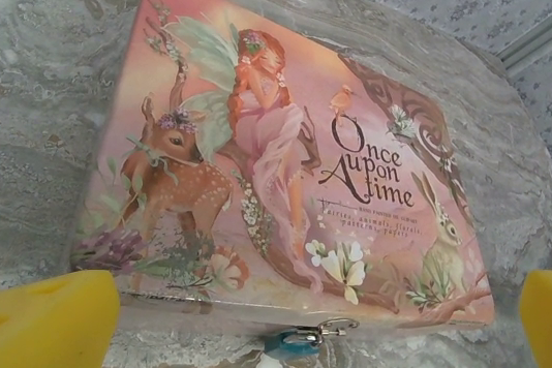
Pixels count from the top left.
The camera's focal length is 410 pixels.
Relative to the gripper, the padlock near (292, 340) is on the left.
Relative to the padlock near (292, 340), the pink picture-printed box near (286, 151) is, in the camera's directions, 0 centimetres to the left, 10 centimetres up and 1 centimetre forward.
